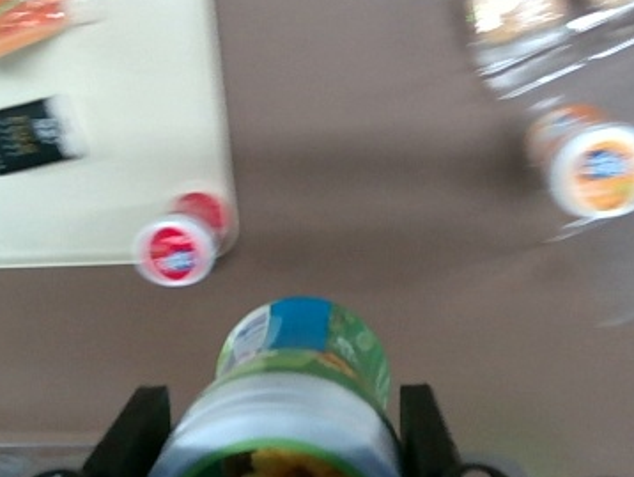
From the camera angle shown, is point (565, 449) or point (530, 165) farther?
point (565, 449)

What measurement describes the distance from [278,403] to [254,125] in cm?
45.9

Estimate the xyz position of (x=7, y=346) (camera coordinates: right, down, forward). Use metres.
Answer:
(-0.296, 0.102, 0.670)

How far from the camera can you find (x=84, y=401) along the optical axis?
68.4cm

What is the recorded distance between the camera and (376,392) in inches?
6.93

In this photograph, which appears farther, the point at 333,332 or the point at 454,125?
the point at 454,125

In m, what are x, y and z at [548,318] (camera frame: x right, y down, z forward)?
(0.205, 0.070, 0.607)

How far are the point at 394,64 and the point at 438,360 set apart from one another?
10.68 inches

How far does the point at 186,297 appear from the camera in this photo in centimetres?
63.4

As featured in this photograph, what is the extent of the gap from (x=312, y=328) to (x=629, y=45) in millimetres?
450

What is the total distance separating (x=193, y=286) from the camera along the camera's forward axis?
2.062 ft

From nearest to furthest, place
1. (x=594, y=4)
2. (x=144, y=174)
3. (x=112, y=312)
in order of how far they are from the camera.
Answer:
(x=594, y=4), (x=144, y=174), (x=112, y=312)

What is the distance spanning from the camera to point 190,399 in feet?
2.206

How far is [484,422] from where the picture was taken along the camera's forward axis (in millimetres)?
651

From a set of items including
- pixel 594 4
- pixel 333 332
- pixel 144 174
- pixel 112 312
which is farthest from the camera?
pixel 112 312

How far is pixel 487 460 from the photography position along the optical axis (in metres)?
0.665

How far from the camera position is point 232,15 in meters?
0.540

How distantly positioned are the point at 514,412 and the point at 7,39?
536 millimetres

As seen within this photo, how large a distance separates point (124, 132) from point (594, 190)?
38.2cm

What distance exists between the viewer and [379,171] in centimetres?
57.5

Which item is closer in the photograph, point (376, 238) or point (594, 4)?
point (594, 4)

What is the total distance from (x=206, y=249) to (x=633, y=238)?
1.167 feet

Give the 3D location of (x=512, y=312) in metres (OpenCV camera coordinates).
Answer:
(0.173, 0.065, 0.608)
